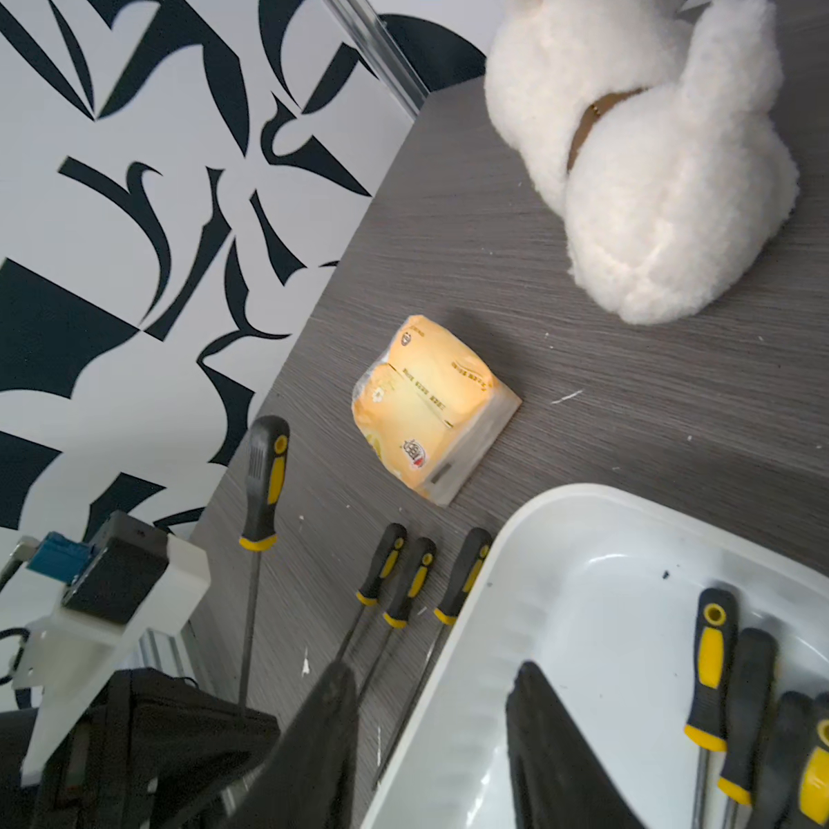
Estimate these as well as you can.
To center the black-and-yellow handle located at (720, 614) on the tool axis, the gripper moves 123 mm right and 76 mm down.
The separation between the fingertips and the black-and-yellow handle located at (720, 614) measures 169 mm.
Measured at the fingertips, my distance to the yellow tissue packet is 250 mm.
